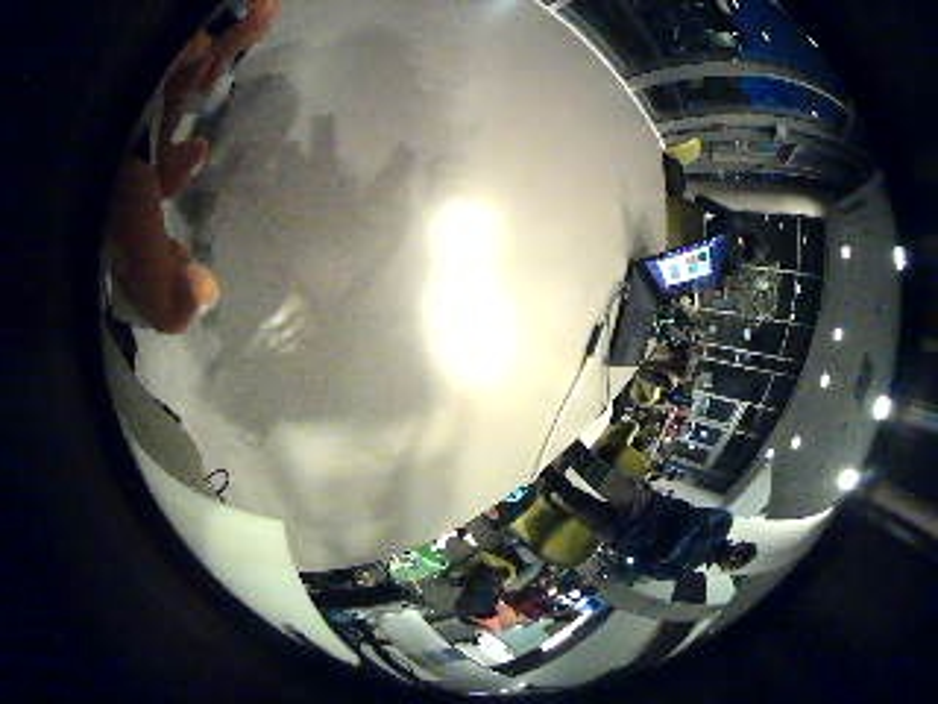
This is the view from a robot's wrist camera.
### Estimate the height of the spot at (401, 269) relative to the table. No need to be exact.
0 cm

